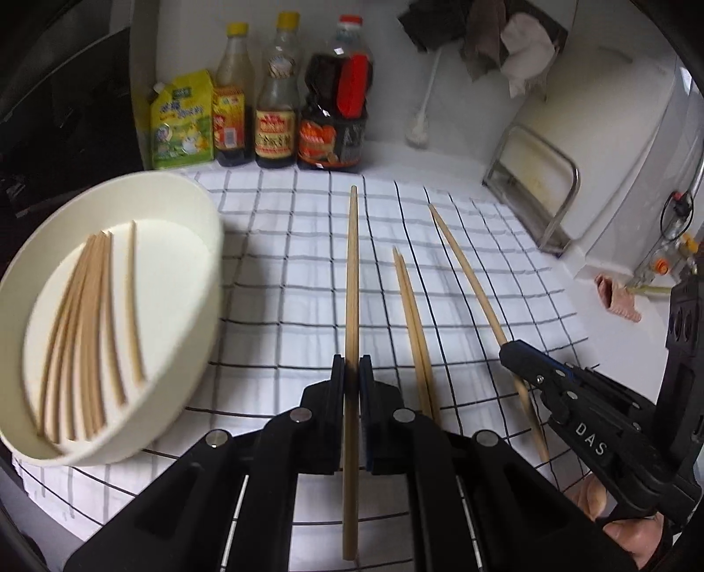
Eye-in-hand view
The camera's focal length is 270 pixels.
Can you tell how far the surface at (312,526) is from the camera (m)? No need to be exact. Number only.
0.13

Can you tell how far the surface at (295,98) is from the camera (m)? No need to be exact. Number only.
0.32

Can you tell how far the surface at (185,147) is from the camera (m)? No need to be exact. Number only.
0.35

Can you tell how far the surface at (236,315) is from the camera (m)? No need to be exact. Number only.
0.22

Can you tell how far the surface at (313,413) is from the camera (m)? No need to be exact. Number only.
0.08

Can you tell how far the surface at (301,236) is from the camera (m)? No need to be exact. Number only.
0.29

